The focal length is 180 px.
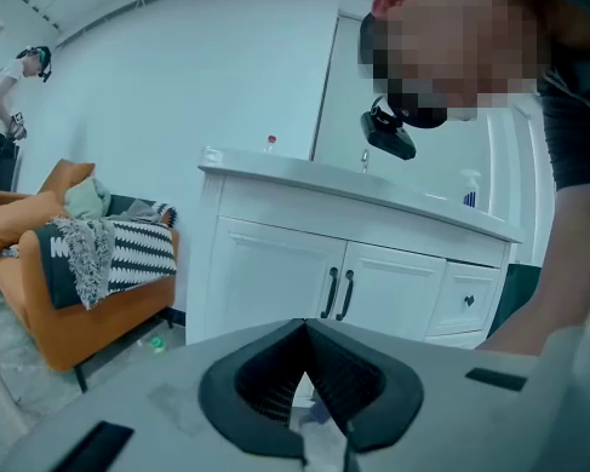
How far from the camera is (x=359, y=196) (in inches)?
14.27

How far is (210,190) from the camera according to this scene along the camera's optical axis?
375mm

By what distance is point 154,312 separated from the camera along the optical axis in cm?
71.0

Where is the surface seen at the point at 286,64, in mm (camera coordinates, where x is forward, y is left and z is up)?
(826, 54, 999)

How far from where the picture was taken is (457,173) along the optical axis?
41.22 inches

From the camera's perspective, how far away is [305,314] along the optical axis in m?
0.40

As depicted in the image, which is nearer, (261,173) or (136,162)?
(261,173)

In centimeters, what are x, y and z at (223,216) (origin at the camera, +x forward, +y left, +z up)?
(38.2, 15.5, 4.3)

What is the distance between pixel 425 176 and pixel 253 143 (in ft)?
3.64

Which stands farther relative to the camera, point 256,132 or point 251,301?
point 256,132

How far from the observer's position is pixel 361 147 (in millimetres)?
1021

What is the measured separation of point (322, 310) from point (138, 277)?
621mm

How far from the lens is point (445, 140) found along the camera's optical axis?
1.03m

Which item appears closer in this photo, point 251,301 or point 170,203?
point 251,301

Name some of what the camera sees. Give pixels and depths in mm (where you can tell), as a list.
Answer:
- orange sofa (81, 337)
- cabinet (333, 274): 395 mm

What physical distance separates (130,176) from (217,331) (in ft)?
3.53

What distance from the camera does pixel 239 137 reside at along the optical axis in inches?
33.07

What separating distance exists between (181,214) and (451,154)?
182.3 cm
